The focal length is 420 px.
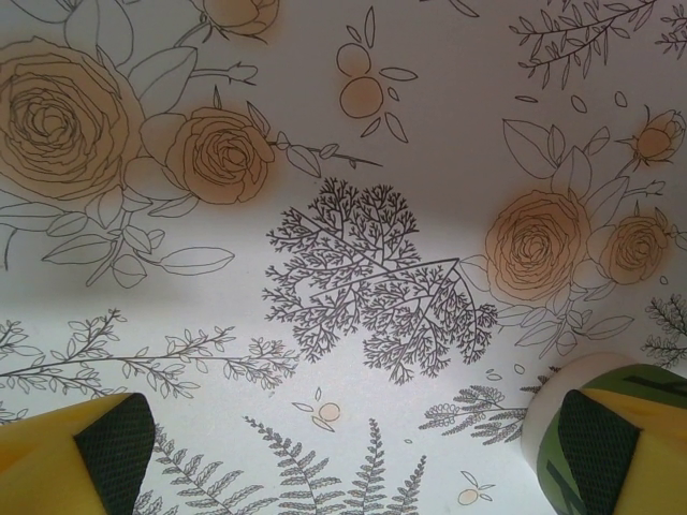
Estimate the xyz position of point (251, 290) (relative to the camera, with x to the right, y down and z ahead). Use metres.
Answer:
(-0.029, 0.010, 0.127)

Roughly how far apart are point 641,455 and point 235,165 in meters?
0.111

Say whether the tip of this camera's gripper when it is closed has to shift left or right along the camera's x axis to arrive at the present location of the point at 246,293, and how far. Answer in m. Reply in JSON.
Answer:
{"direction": "left", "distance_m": 0.032}

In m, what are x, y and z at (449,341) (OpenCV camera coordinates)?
(0.036, 0.029, 0.146)

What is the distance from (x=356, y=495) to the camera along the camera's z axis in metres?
0.156

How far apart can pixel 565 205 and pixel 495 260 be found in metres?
0.030

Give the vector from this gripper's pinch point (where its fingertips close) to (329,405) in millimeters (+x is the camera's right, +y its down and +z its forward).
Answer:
(-8, 16, 50)

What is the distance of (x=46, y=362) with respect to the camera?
0.396 ft

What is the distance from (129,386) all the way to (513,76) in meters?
0.151

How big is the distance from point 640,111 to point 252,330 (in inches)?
5.77

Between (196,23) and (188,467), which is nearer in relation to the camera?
(196,23)

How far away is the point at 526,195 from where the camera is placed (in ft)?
0.452

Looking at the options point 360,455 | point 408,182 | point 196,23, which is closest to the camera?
point 196,23

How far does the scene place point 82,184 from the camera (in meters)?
0.111

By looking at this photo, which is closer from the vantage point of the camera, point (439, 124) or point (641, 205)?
point (439, 124)

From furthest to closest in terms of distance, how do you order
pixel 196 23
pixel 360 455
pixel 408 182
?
pixel 360 455, pixel 408 182, pixel 196 23

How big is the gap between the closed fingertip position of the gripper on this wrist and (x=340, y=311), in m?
0.045

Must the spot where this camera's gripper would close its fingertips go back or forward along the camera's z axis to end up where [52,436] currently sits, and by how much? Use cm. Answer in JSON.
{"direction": "back", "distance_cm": 2.2}

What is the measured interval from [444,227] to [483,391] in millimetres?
65

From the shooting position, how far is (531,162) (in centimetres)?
13.5

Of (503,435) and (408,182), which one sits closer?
(408,182)

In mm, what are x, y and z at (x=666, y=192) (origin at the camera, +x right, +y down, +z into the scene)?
(115, -24, 149)

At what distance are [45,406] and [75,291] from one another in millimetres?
38

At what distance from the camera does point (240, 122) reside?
11.5 cm

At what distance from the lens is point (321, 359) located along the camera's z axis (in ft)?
0.454

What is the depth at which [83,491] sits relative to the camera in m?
0.072

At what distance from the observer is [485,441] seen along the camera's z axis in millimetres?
162
